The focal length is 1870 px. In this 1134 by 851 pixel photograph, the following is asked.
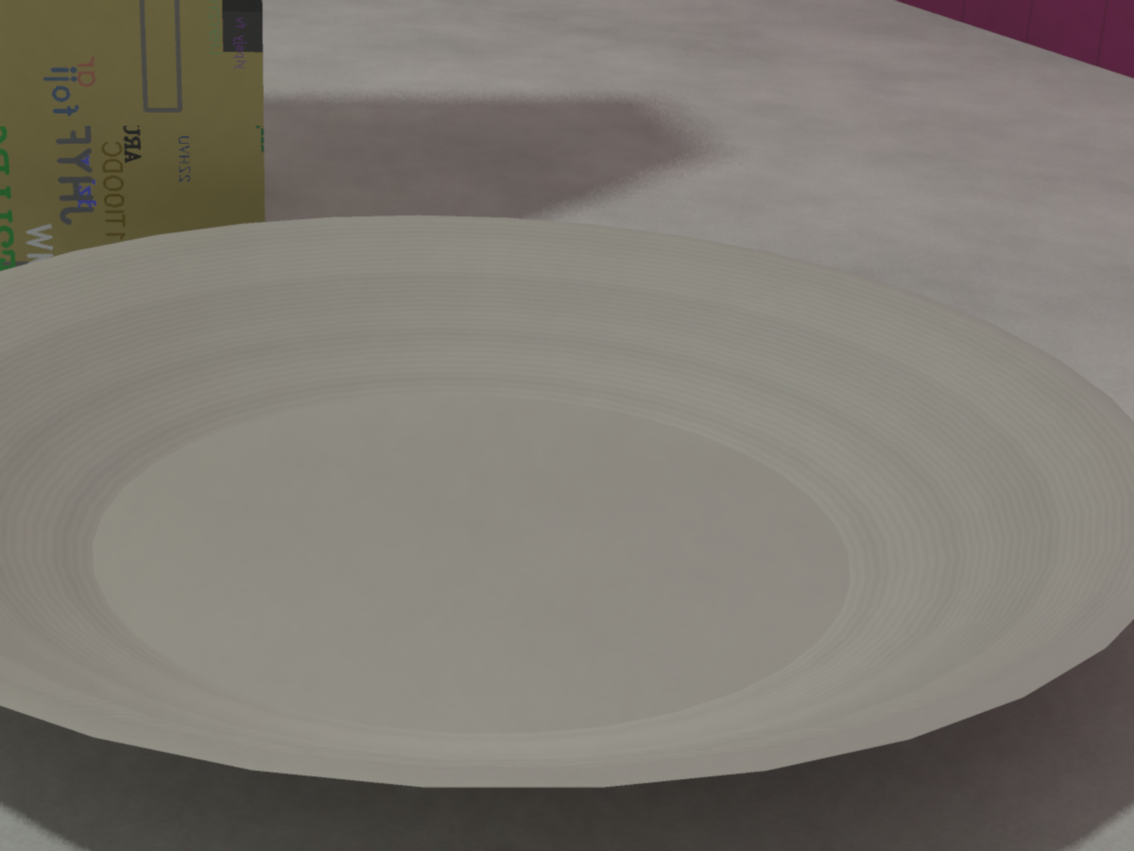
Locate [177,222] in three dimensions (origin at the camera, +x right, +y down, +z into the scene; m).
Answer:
(-0.074, -0.038, 0.354)

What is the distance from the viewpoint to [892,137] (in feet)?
1.729

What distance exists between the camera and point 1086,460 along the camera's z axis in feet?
0.869

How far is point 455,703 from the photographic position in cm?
22.7

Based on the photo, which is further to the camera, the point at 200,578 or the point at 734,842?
the point at 200,578

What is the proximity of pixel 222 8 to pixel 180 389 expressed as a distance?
0.259 ft

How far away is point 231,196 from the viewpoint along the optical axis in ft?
1.163

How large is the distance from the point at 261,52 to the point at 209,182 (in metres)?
0.026

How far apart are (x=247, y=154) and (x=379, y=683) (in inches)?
5.97

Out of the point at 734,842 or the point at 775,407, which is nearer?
the point at 734,842

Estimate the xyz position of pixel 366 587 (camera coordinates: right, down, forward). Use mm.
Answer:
(-27, 22, 253)

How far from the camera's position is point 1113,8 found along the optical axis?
2.057 feet

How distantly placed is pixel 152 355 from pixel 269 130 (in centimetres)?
20.2

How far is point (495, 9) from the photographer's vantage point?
679 millimetres

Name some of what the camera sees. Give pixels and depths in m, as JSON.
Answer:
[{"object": "plate", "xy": [533, 503], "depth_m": 0.281}]

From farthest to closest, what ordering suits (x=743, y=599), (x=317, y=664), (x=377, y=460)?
1. (x=377, y=460)
2. (x=743, y=599)
3. (x=317, y=664)

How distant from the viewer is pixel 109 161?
347 mm

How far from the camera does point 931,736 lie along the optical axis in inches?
9.18
